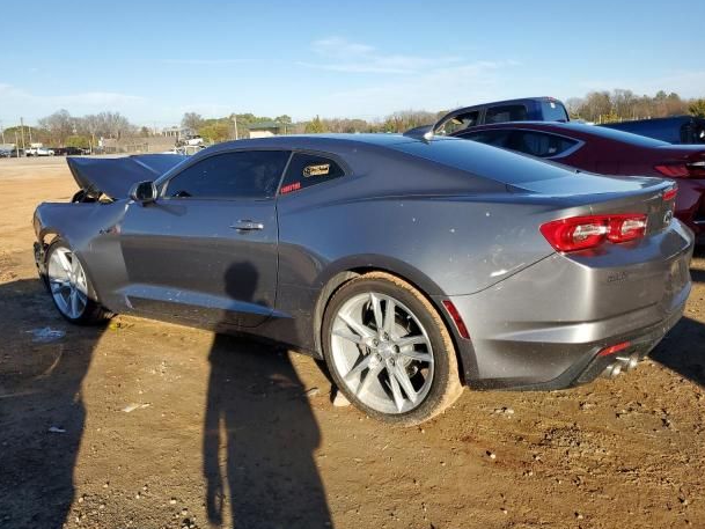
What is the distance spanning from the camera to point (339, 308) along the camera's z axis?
3.10m

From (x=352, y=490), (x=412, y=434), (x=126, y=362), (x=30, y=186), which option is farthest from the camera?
(x=30, y=186)

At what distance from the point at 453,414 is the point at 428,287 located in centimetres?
84

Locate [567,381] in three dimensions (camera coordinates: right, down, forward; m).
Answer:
(0.96, 0.52, 2.62)

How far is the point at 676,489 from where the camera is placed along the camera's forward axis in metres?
2.45

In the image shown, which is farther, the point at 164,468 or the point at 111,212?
the point at 111,212

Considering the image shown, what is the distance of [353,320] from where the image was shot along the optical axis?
3.10m

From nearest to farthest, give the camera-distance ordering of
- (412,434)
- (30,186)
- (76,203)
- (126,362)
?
(412,434) < (126,362) < (76,203) < (30,186)

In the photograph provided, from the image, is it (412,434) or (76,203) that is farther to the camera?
(76,203)

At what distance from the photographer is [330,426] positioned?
3050mm

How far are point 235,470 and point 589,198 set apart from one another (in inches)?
78.9

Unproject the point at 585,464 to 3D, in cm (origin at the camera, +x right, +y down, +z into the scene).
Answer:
(105, 90, 265)

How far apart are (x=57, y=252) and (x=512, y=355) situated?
13.0ft

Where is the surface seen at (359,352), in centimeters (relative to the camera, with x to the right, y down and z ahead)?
(4, 48, 319)

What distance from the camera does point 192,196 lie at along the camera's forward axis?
397 centimetres

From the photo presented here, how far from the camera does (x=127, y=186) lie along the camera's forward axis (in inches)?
197

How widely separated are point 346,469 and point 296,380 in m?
1.04

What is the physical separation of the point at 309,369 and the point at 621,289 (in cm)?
199

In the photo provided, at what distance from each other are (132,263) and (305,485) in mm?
2384

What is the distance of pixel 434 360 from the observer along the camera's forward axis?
110 inches

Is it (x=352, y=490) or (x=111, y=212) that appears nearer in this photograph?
(x=352, y=490)

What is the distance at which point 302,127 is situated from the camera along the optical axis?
40.4 meters

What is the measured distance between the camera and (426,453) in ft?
9.13
